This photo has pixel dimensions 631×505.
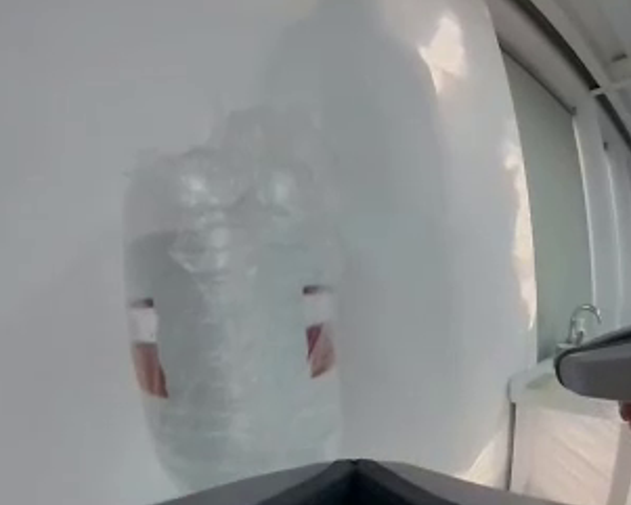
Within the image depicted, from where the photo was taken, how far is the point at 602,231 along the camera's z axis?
1.936 meters

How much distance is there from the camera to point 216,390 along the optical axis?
0.277 meters

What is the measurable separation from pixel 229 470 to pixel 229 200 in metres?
0.269

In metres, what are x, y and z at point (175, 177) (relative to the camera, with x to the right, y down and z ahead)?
(-0.139, -0.077, 0.308)

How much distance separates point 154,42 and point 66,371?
57.9 centimetres

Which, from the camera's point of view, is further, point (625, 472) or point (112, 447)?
point (625, 472)

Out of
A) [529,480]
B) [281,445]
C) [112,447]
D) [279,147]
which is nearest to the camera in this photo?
[281,445]

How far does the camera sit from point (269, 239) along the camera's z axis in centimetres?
31.5

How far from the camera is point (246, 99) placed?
59.6 centimetres

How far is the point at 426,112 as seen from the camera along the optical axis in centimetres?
83.6

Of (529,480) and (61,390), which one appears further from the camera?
(529,480)

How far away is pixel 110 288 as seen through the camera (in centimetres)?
44.6

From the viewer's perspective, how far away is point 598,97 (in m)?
2.053

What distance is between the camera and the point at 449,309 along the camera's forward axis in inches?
30.48

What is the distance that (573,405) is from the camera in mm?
686

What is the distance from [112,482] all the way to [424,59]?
1.250m

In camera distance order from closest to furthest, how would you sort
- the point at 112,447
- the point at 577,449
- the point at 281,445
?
the point at 281,445, the point at 112,447, the point at 577,449

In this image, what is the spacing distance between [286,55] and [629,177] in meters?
4.221

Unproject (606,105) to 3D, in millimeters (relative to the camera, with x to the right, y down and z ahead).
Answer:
(2606, -1497, 2164)

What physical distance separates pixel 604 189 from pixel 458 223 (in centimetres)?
222.9

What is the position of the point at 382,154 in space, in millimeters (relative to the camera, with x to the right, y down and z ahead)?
(154, -235, 733)

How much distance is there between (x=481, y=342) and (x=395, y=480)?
2.962 ft

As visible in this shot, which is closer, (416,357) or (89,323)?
(89,323)
